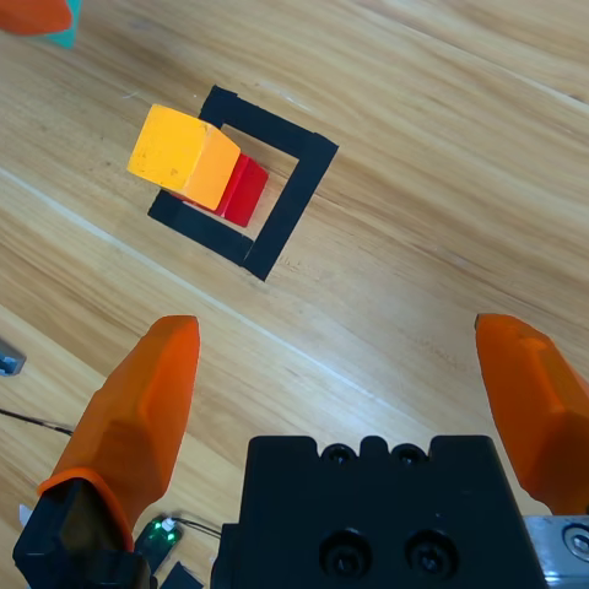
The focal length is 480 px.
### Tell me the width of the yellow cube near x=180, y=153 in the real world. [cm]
5.3

